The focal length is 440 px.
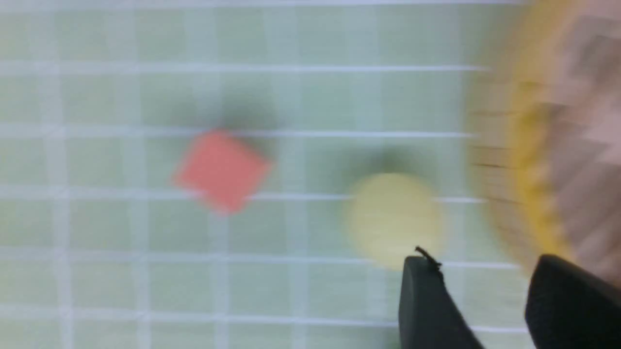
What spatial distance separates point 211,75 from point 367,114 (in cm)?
9.5

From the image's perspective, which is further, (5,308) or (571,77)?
(5,308)

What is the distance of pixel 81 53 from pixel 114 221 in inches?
3.98

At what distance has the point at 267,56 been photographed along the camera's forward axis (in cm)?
25.7

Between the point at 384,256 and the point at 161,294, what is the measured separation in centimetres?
13.6

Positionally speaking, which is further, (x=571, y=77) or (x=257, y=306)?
(x=257, y=306)

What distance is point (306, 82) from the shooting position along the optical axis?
257 millimetres

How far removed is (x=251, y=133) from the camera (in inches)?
10.21

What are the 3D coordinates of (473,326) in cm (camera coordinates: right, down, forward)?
(9.8, 8.9, 26.7)

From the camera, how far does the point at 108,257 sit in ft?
0.87

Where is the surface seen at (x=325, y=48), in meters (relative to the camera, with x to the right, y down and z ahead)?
(0.008, -0.077, 0.256)

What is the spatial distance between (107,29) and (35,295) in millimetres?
165

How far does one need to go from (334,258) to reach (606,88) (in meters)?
0.17

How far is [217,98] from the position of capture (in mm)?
258

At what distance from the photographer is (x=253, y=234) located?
263mm

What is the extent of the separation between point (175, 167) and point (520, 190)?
196 millimetres

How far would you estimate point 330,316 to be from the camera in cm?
26.7

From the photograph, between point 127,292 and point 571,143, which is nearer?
point 571,143

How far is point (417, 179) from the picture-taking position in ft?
0.85

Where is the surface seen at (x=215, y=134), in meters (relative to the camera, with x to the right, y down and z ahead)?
(-0.050, -0.023, 0.223)

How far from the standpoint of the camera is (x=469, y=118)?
25.8 centimetres
